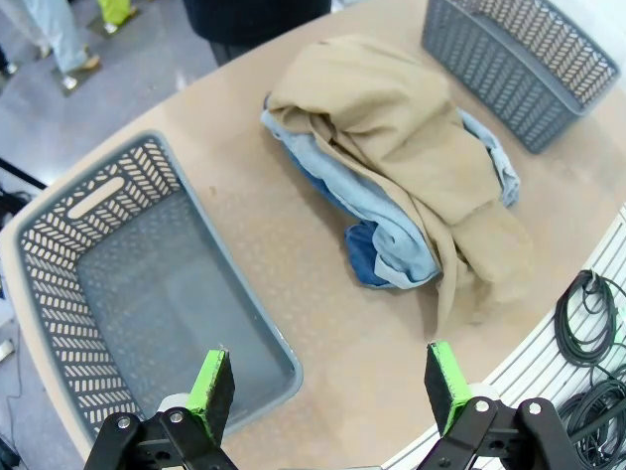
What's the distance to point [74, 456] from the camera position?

1076 mm.

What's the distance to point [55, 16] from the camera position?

1169 mm.

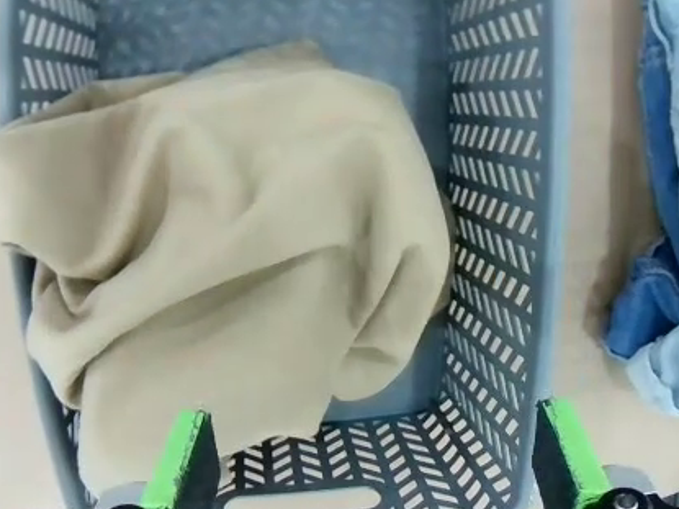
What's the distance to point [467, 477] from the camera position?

313 mm.

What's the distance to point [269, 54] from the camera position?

293 mm.

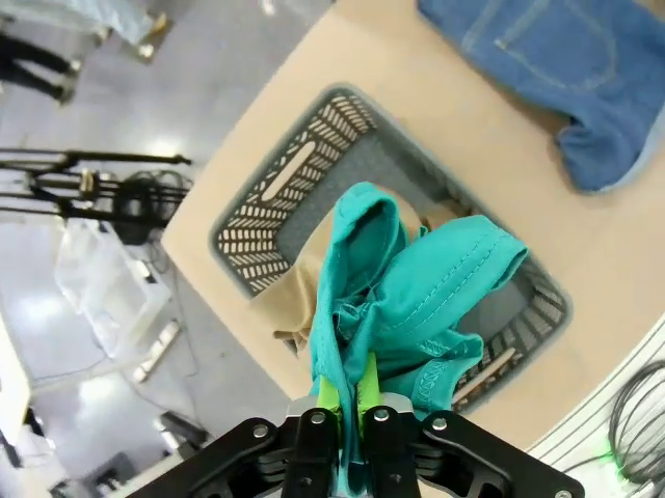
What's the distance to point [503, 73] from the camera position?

352 mm.

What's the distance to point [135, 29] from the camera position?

1449 mm.

